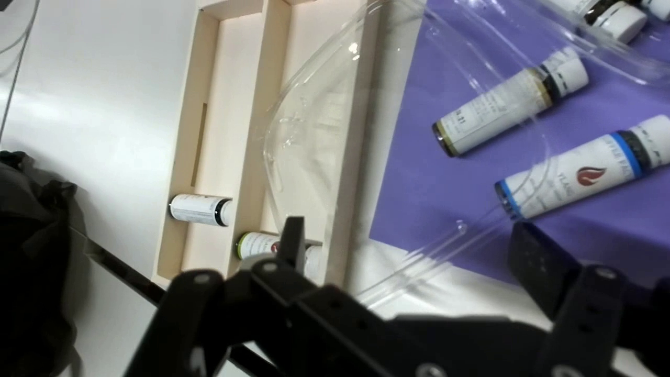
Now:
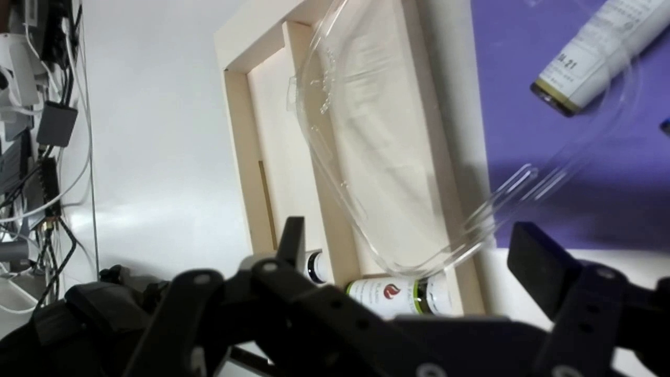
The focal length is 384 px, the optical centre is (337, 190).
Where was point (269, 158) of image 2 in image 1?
[214, 104]
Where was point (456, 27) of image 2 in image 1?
[401, 58]
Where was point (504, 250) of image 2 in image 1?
[374, 243]
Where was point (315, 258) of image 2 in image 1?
[225, 204]
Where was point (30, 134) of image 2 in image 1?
out of view
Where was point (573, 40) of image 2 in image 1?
[469, 102]
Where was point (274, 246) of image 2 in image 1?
[191, 184]
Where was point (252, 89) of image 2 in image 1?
[220, 36]
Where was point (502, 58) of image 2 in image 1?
[424, 96]
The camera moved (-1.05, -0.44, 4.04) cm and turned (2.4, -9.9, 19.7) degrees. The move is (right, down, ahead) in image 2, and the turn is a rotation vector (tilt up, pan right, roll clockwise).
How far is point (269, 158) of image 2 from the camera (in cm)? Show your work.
Same point in image 1: (214, 104)
Lens distortion: small
With the camera's turn undone = (214, 104) rotated by (-2.4, 9.9, -19.7) degrees = (266, 157)
Disparity in x = 266 - 269 = -3 px, too small to triangulate
Estimated depth ~ 33.7 cm
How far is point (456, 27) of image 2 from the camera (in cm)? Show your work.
Same point in image 1: (401, 58)
Lens distortion: small
With the camera's turn undone = (401, 58) rotated by (-2.4, 9.9, -19.7) degrees = (422, 46)
Disparity in x = 422 - 456 = -34 px
Pixels from centre = 422 - 337 = 85 px
Depth = (focal length * move right - pixels from centre * move ahead) / disparity = (384 * (-1.05) - 85 * 4.04) / (-34) = (-403.2 - 343.4) / (-34) = -746.6 / (-34) = 22.0 cm
